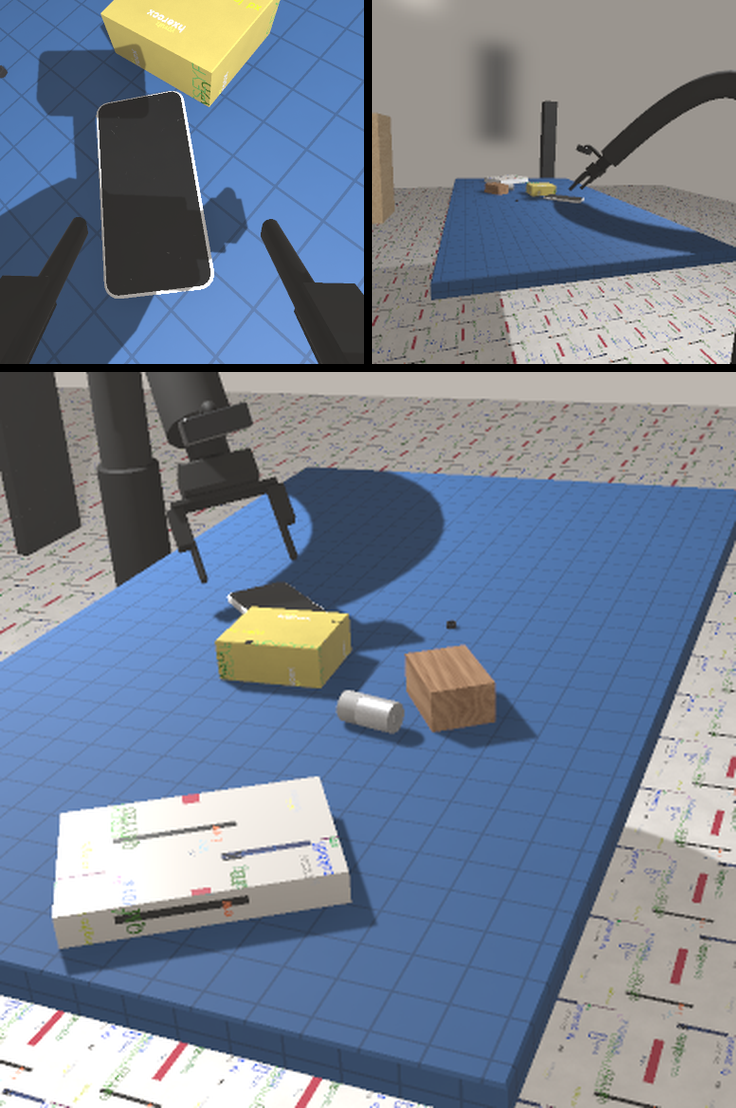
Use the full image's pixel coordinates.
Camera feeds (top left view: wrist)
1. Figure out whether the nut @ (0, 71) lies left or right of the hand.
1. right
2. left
2. left
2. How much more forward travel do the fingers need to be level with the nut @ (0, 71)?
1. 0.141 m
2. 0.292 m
1. 0.141 m
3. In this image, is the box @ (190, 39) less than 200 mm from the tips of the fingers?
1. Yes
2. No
1. Yes
